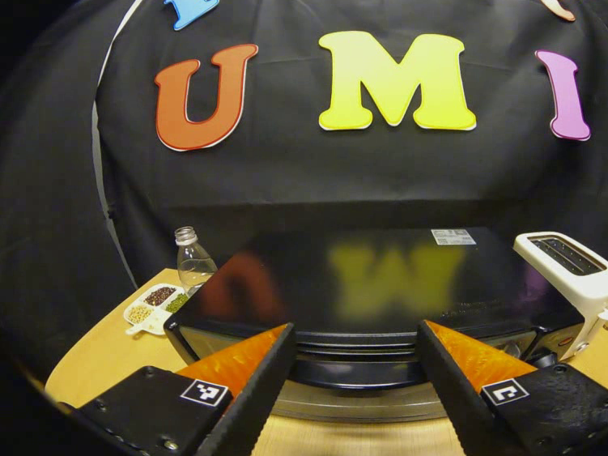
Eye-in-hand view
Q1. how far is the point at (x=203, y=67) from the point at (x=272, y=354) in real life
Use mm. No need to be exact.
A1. 684 mm

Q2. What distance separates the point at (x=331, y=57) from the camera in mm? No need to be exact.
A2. 437 mm

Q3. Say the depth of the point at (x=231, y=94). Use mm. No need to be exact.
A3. 497 mm

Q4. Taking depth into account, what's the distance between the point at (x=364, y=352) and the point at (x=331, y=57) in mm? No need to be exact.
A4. 578 mm

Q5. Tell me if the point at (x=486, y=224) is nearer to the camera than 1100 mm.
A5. yes

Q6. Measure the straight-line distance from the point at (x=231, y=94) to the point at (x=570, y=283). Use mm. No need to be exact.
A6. 699 mm

